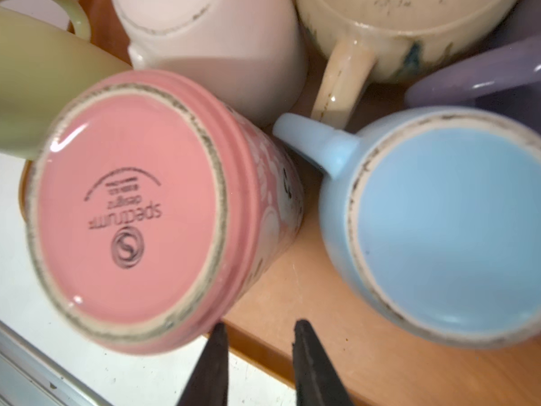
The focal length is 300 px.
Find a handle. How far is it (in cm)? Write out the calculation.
Pixel: (521, 64)
Edges: (475, 56), (488, 94)
Apparent size = √((488 − 475)² + (94 − 56)²) = 40 px
Actual size ≈ 1.4 cm
Distance = focal length × actual size / apparent size = 300 × 1.4 / 40 = 10.5 cm
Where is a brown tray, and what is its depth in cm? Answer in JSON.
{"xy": [532, 388], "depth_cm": 15.7}
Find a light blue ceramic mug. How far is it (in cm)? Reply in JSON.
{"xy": [458, 223], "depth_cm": 8.5}
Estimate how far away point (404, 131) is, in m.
0.09
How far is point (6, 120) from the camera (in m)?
0.16
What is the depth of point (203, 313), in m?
0.09
